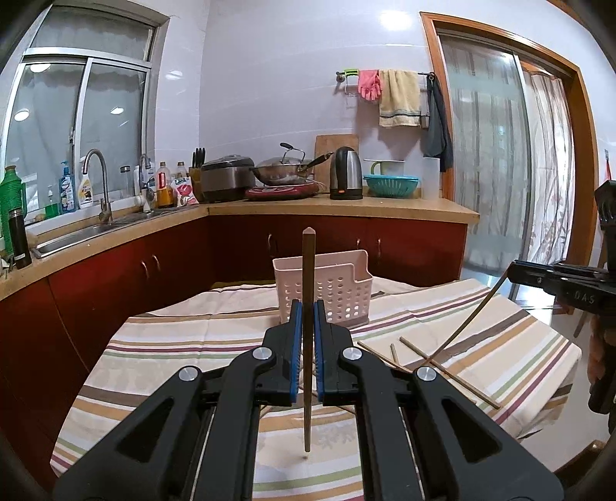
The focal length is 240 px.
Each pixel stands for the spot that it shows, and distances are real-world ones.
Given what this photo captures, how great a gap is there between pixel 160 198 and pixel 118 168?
0.45 meters

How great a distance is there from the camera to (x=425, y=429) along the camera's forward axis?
0.138 ft

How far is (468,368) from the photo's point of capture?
0.995ft

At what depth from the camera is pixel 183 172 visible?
1.23 m

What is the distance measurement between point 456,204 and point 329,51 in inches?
47.50

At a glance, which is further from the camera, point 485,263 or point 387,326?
point 485,263

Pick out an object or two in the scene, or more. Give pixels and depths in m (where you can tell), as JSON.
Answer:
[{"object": "kettle", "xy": [345, 173], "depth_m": 0.952}, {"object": "chopstick", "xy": [308, 346]}]

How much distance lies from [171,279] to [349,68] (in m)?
1.50

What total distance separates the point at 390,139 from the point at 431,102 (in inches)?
13.44

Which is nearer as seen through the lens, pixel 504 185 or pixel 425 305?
pixel 425 305

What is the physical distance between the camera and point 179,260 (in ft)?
2.89

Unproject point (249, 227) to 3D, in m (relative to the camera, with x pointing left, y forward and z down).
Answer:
(0.252, 0.995, -0.091)

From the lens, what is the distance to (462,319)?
44.3 centimetres

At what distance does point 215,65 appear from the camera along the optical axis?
137.2cm

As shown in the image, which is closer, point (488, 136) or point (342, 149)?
point (342, 149)

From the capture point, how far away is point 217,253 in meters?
1.10

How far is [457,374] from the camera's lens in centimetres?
29.8

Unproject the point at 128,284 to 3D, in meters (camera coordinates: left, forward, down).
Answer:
(0.612, 0.629, 0.122)
